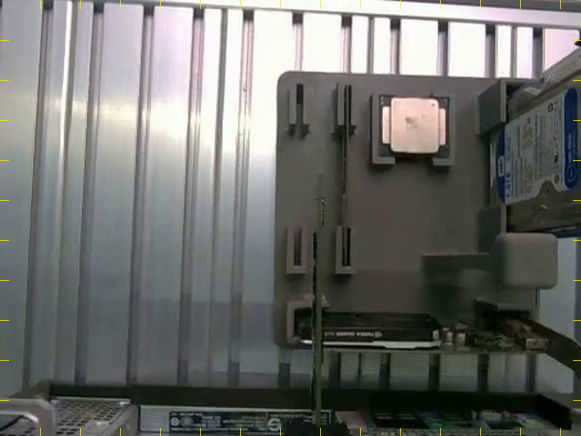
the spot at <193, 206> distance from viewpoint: 40 centimeters
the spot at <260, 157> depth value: 40 centimeters
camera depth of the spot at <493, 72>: 42 centimeters
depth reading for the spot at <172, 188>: 40 centimeters
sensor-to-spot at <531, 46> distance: 42 centimeters
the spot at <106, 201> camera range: 40 centimeters
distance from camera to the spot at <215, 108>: 41 centimeters
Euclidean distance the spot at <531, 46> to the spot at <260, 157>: 24 centimeters
